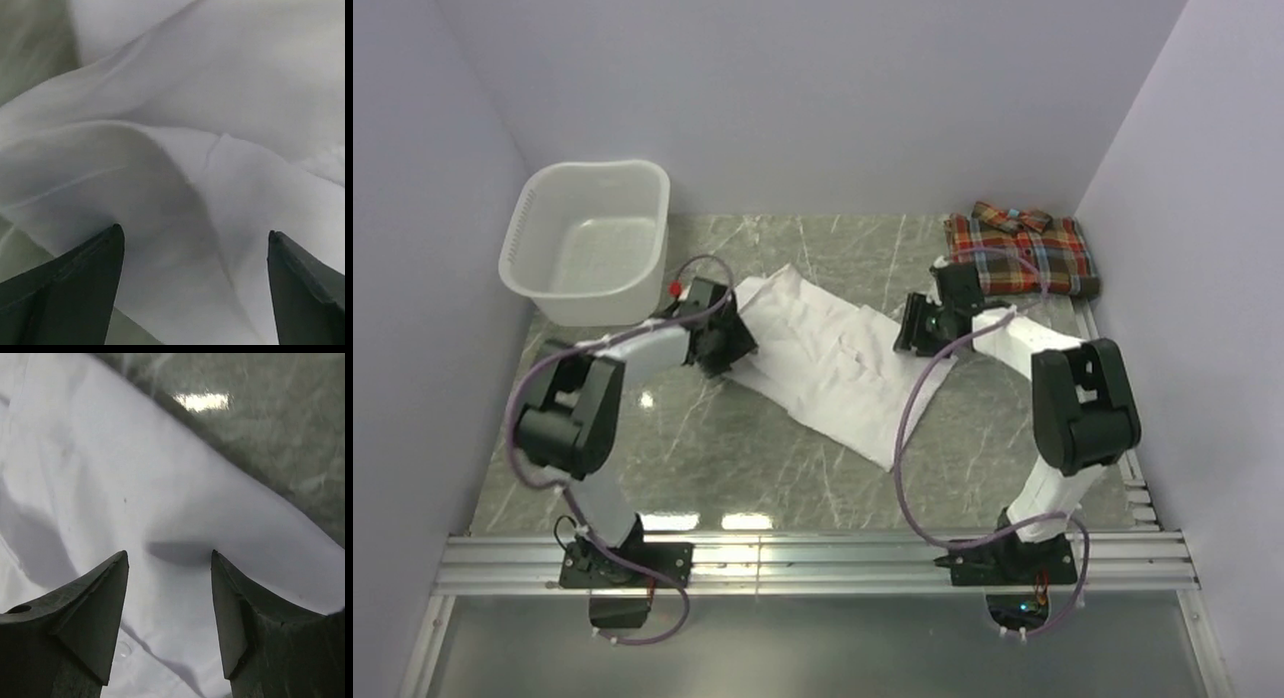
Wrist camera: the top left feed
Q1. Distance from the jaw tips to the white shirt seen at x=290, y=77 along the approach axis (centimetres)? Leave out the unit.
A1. 4.8

